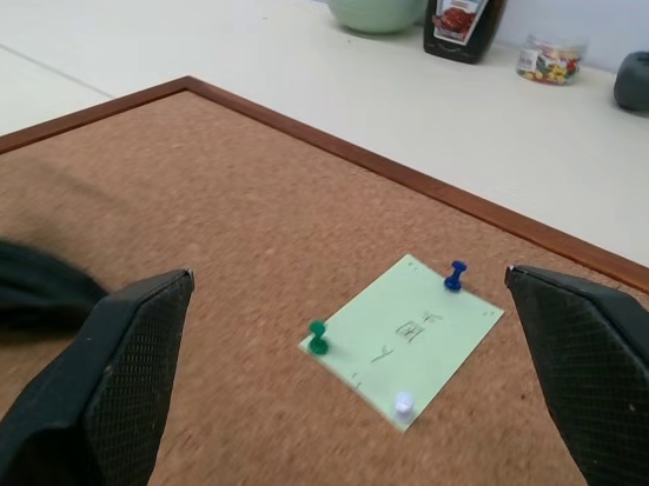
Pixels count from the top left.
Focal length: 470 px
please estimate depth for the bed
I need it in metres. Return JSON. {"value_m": null}
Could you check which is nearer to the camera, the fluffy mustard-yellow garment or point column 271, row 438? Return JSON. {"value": null}
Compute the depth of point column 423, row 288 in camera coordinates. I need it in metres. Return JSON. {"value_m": 0.211}
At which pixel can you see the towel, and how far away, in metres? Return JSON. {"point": null, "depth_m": null}
